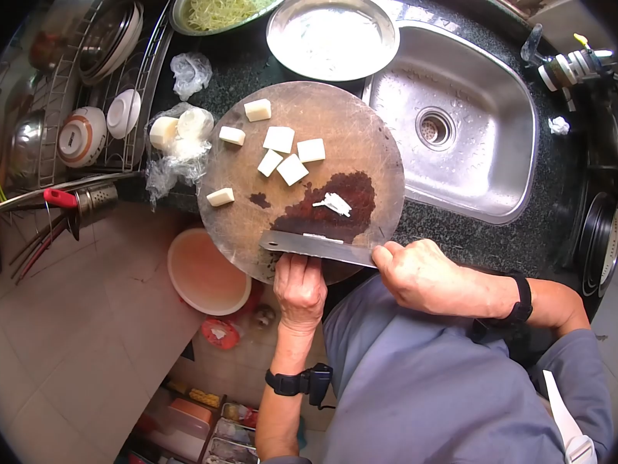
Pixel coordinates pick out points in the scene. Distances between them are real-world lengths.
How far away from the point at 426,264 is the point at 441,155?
390 millimetres

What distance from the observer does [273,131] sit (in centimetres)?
30.4

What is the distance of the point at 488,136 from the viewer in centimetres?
43.9

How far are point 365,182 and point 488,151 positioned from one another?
422 mm

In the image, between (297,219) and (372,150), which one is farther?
(297,219)

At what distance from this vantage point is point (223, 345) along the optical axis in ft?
4.272

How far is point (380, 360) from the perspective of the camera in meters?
0.249

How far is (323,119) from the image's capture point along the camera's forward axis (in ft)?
1.005

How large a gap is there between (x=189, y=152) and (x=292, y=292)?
251 mm

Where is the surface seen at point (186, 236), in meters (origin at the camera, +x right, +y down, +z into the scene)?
(-0.481, 0.012, 0.844)

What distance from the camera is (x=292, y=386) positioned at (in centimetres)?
29.7

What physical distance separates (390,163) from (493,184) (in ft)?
1.202

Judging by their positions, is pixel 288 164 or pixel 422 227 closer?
pixel 288 164

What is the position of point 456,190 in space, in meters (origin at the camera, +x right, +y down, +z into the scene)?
(0.361, -0.106, 0.497)

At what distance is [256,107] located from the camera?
0.291 metres

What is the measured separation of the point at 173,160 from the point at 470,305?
430mm

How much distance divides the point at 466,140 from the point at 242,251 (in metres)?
0.570

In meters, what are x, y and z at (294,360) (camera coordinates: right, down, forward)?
(-0.022, 0.190, 0.315)

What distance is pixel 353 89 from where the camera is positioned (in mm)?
303

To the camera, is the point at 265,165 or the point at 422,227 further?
the point at 422,227

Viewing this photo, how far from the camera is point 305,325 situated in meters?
0.327
